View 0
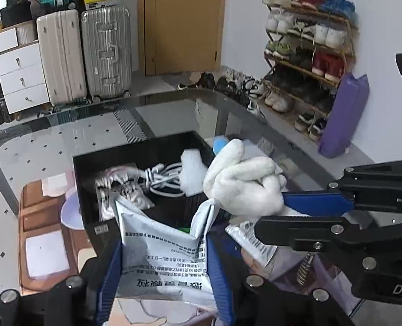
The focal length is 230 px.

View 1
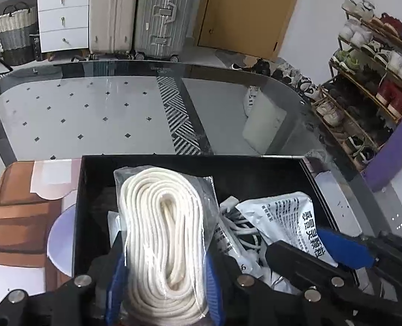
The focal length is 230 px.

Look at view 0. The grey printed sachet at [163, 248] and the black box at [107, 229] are 10.5 cm apart.
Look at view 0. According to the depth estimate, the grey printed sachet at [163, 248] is 11.2 cm from the camera.
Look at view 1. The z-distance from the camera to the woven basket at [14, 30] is 95.3 cm.
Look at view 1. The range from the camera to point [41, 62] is 120.1 cm.
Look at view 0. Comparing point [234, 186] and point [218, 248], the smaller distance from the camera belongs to point [218, 248].
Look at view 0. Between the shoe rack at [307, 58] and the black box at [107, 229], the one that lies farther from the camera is the shoe rack.
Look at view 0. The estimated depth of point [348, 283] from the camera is 23.0 cm.
